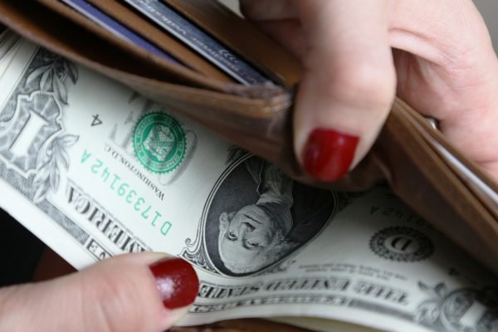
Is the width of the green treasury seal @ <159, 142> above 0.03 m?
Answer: No.
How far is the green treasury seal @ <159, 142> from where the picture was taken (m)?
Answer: Approx. 0.225 m.
